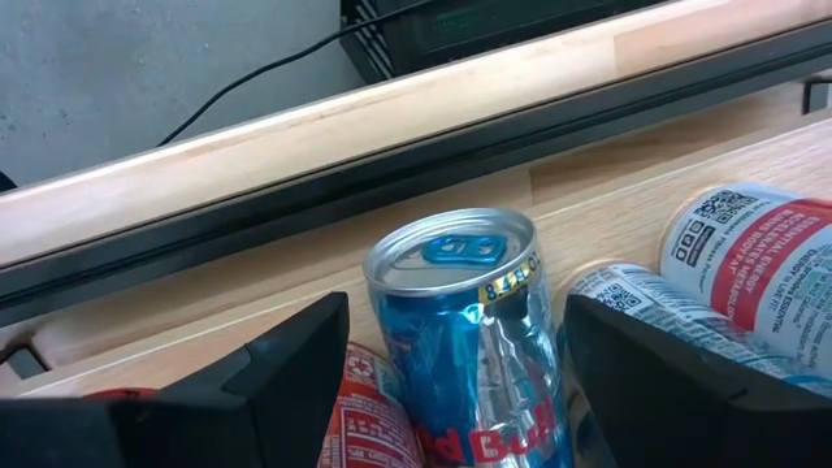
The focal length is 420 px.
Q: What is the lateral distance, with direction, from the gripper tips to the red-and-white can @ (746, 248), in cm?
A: 9.5cm right
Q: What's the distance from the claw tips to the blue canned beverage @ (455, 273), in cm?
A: about 1.0cm
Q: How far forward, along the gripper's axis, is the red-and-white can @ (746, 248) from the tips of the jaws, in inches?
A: about 1.1in
